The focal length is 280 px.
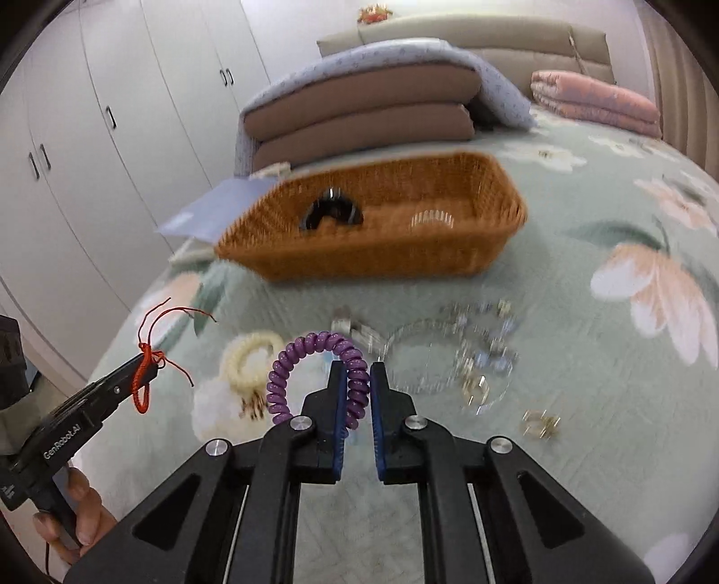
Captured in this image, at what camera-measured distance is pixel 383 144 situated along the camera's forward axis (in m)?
0.60

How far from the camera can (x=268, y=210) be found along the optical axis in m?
0.32

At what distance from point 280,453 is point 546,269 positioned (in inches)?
9.44

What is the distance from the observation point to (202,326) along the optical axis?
27.2 cm

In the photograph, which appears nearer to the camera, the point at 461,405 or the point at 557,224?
the point at 461,405

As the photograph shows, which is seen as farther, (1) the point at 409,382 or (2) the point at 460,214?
(2) the point at 460,214

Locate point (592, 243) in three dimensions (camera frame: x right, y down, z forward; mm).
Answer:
(240, -57, 202)

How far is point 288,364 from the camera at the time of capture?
0.14 meters

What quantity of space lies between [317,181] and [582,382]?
36.6 cm

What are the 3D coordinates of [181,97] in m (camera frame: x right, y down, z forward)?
(-0.917, -1.045, 0.916)

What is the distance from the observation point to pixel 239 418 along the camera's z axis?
17.8 cm

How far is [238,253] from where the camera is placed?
0.23 m

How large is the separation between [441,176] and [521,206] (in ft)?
0.52

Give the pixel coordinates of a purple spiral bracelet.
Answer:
(315, 348)

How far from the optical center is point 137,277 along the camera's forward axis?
0.89 meters

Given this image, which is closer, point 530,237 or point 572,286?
point 572,286

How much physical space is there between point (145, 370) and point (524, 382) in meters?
0.25

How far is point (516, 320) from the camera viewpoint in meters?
0.18
